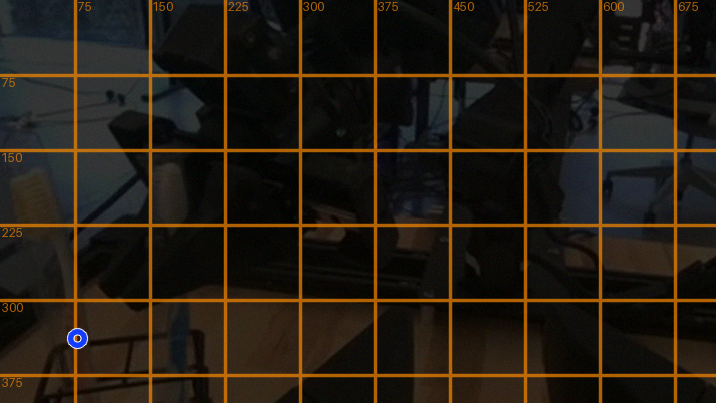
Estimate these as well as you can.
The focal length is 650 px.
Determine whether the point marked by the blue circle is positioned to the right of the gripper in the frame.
no
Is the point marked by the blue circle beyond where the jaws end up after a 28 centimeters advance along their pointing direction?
no
